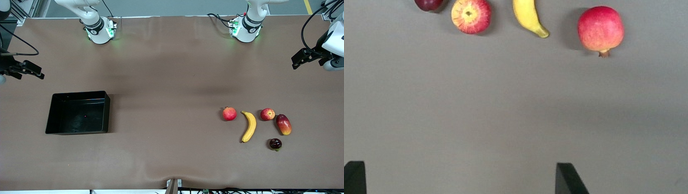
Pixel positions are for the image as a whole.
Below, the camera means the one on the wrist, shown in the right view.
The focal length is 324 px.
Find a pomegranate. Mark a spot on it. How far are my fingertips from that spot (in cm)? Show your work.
Where the fingertips would meet: at (460, 179), depth ≈ 16.4 cm
Pomegranate: at (600, 29), depth ≈ 52.6 cm
Ahead = object depth - fingertip depth = 52.6 - 16.4 = 36.2 cm
Right of the fingertips ≈ 20.5 cm
Down from the fingertips ≈ -10.8 cm
Distance = √(ahead² + right² + down²) = √(36.2² + 20.5² + (-10.8)²) = 43.0 cm
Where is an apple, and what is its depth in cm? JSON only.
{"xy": [470, 13], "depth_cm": 55.8}
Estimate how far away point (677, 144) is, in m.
0.604
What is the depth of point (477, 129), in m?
0.649
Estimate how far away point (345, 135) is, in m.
0.683
